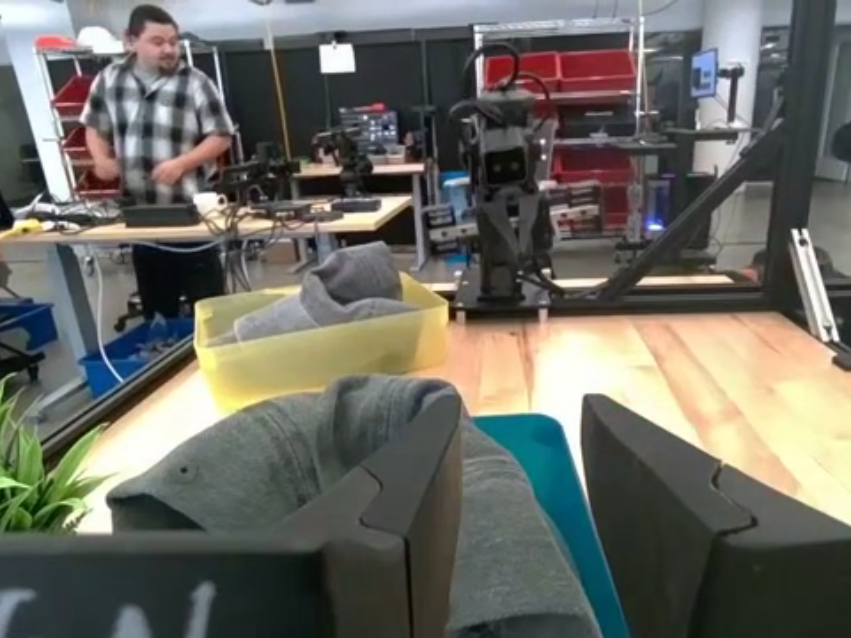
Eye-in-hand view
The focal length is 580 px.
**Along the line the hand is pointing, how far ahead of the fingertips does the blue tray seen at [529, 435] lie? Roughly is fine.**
20 cm.

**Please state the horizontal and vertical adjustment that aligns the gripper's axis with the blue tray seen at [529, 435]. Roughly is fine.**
2 cm right, 12 cm down.

